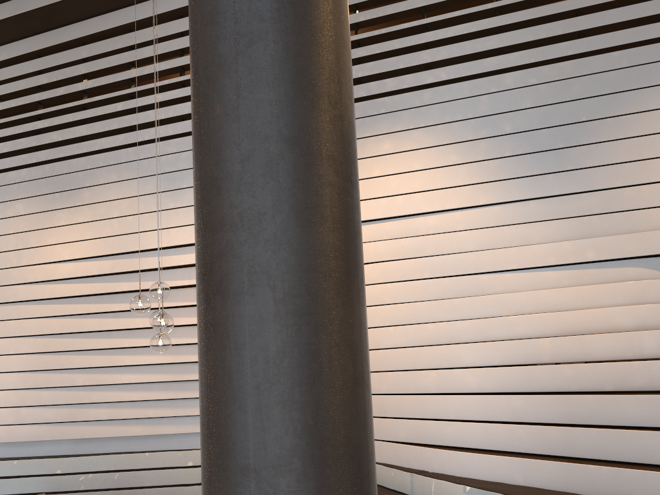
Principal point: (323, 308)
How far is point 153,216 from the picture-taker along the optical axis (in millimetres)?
5423

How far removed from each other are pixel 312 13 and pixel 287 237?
486 mm

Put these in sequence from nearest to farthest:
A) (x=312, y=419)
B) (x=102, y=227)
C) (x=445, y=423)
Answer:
(x=312, y=419)
(x=445, y=423)
(x=102, y=227)

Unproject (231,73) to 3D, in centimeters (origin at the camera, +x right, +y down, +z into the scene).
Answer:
(-19, -48, 115)

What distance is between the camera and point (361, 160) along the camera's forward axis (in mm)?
4817

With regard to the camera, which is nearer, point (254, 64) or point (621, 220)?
point (254, 64)

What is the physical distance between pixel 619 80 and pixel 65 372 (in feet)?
18.4

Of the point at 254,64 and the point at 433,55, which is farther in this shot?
the point at 433,55

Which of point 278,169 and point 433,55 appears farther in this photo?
point 433,55

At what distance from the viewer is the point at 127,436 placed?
19.1ft

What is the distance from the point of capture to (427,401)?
164 inches

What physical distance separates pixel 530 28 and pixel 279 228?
4307mm

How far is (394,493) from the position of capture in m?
4.18

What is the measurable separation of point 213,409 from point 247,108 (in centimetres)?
60

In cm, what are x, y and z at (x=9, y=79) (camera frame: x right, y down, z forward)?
(-350, -256, 633)

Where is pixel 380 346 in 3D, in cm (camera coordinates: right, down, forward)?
(46, 30, 460)

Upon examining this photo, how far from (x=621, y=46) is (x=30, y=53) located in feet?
19.0

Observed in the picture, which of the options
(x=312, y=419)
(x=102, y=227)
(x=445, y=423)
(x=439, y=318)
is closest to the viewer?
(x=312, y=419)

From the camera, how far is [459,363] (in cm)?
416

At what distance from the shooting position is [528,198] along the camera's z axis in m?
4.39

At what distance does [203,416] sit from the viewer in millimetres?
1162

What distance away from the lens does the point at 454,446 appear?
4.01 meters

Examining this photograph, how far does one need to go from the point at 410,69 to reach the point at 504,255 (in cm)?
181
